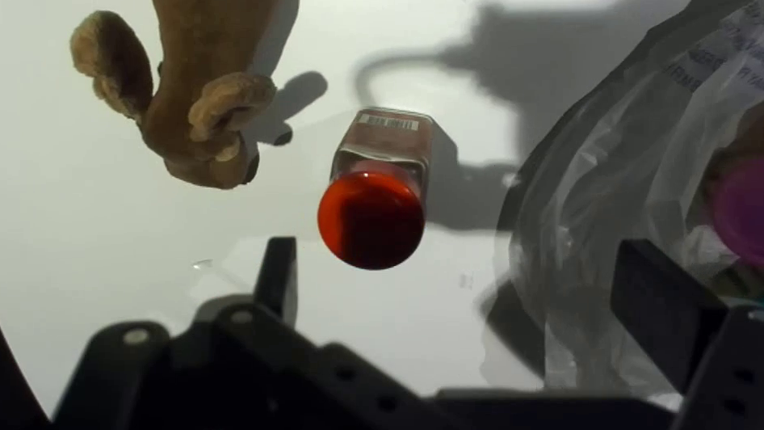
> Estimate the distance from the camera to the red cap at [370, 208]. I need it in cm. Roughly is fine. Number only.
24
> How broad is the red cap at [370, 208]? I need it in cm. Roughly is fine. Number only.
4
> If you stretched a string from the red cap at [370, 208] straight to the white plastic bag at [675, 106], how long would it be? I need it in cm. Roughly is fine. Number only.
15
